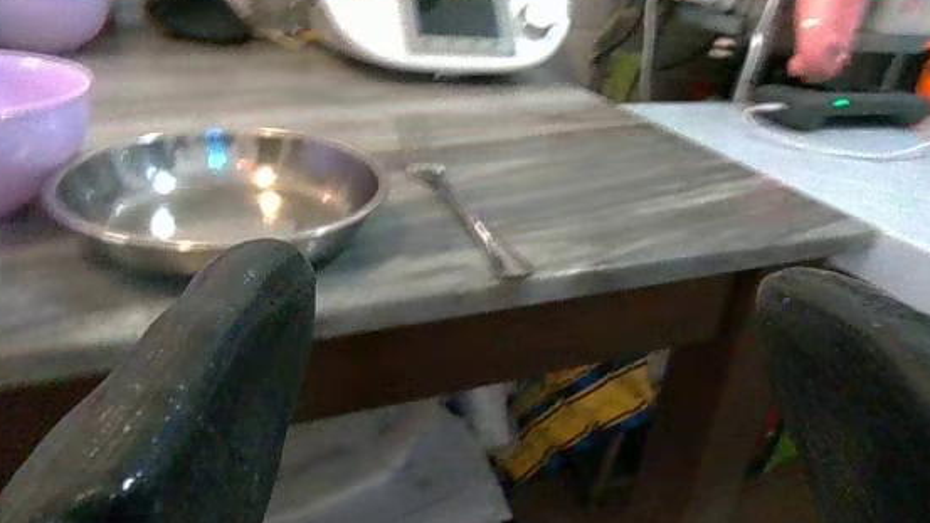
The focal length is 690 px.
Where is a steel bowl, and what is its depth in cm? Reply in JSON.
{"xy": [207, 194], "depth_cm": 35.9}
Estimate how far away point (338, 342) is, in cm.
31.5
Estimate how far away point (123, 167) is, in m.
0.340
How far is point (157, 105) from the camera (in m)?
0.521
